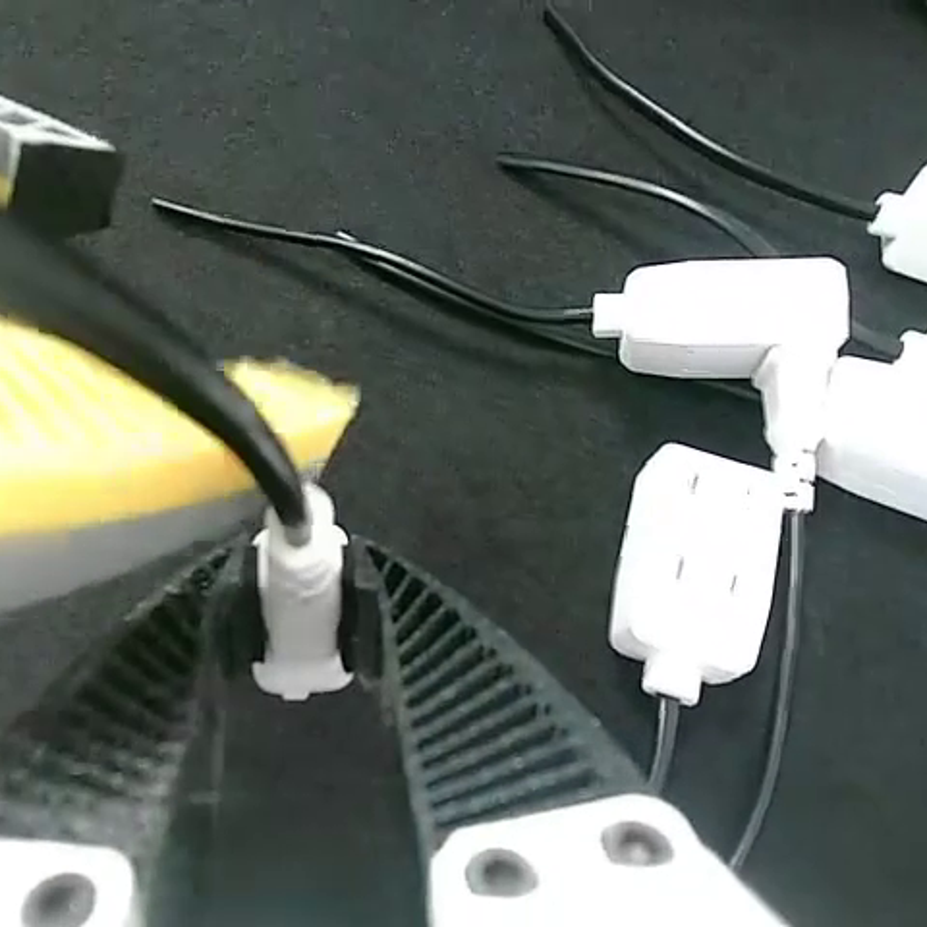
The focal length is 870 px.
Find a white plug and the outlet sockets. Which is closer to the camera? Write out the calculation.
White plug: at (296, 638), depth ≈ 12.5 cm
Outlet sockets: at (702, 561), depth ≈ 19.3 cm
Depths: 12.5 < 19.3
Closer to the camera: white plug
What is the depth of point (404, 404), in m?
0.23
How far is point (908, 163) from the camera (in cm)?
26.9
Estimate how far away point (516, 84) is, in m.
0.28
